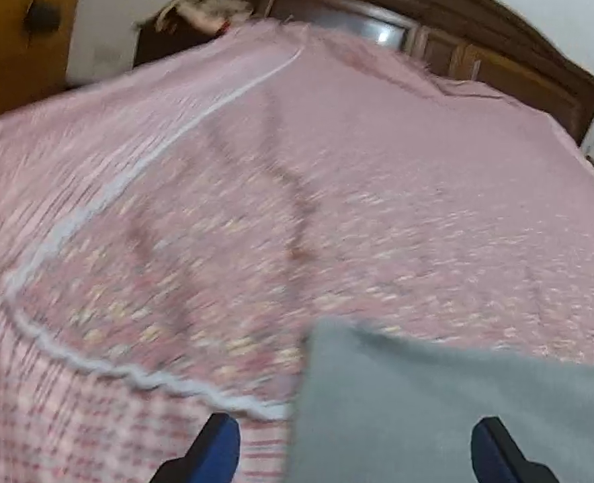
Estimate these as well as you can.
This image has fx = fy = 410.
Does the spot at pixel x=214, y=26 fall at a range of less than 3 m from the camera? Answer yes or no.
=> Yes.
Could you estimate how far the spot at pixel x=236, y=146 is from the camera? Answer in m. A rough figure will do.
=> ~0.40 m.
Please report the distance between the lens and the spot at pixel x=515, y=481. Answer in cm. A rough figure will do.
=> ~7 cm.
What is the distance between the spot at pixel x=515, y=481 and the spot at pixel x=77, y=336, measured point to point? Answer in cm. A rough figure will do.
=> ~18 cm.
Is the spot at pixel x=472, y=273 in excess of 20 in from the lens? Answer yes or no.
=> No.
